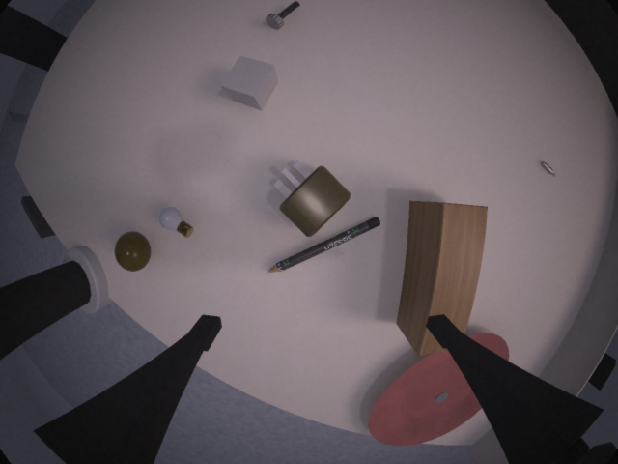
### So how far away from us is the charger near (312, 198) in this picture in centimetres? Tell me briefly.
16.1 centimeters from the camera.

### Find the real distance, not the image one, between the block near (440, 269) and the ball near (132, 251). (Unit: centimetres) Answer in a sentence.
The distance is about 25.7 centimeters.

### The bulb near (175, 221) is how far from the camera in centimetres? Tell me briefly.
Maybe 18.5 centimeters.

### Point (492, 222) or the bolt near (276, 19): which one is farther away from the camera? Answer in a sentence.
That would be point (492, 222).

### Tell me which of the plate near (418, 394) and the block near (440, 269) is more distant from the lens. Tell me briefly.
Looks like the plate.

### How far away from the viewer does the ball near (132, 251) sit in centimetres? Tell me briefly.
Around 17.2 centimeters.

